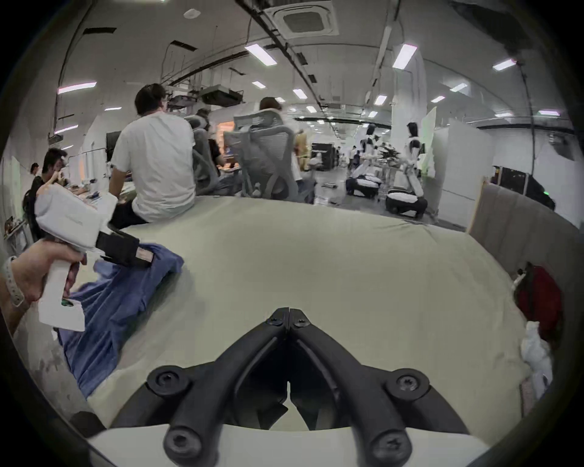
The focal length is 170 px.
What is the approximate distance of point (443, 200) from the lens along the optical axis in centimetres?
208.8

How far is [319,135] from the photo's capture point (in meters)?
6.850

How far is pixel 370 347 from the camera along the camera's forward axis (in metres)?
0.243

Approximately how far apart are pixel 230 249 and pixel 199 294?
20.4 cm

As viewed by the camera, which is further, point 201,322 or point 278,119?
point 278,119

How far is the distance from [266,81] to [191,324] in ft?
26.983

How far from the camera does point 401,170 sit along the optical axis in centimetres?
263.9

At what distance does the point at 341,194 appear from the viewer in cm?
350.3

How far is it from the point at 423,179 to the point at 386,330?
366.9 cm

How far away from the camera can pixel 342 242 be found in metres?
0.590

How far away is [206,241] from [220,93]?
6.878m

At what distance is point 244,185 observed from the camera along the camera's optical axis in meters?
1.222

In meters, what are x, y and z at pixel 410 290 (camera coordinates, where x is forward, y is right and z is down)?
(0.367, 0.309, 0.146)

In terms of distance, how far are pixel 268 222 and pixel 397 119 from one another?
5.889m

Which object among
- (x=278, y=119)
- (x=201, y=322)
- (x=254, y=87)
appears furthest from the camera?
(x=254, y=87)

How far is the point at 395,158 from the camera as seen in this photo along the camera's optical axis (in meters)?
2.247

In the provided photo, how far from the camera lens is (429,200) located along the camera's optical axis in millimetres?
2572

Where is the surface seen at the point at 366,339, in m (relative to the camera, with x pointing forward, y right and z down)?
(0.260, 0.135, 0.194)

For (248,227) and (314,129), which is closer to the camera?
(248,227)

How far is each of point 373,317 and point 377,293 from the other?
7.7 cm

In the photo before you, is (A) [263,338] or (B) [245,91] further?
(B) [245,91]

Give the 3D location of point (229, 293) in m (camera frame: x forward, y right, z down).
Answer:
(0.360, -0.142, 0.135)

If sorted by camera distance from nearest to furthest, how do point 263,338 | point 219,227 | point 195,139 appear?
point 263,338
point 219,227
point 195,139
